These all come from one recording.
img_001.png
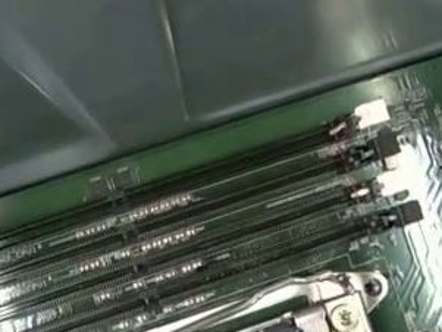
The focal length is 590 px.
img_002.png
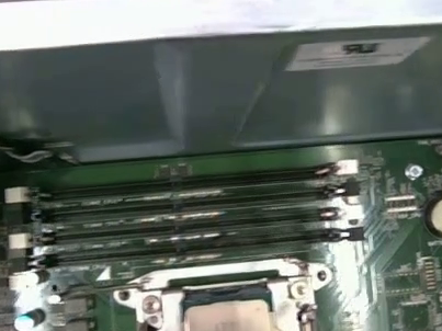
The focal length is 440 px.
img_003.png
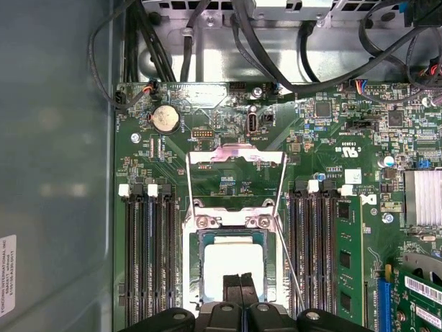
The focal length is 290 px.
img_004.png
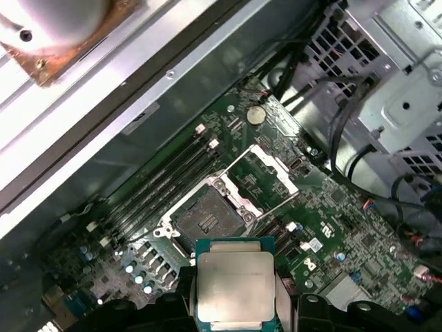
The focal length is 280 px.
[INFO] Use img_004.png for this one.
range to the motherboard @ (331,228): 0.293 metres.
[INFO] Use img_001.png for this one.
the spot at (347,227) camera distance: 0.177 metres.
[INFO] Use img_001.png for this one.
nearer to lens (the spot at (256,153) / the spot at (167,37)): The spot at (167,37).
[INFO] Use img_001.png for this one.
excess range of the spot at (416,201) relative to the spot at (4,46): 0.072 metres.
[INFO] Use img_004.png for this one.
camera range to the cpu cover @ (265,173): 0.293 metres.
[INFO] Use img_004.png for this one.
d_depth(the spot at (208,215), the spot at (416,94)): 0.072 metres.
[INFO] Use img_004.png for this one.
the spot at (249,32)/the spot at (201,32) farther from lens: The spot at (249,32).
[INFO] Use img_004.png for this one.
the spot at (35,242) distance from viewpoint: 0.230 metres.
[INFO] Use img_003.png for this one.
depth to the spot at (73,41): 0.164 metres.
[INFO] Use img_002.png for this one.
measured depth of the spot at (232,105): 0.142 metres.
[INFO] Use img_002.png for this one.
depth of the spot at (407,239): 0.214 metres.
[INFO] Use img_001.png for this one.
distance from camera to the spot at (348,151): 0.177 metres.
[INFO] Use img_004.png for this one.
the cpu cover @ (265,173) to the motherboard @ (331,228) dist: 0.092 metres.
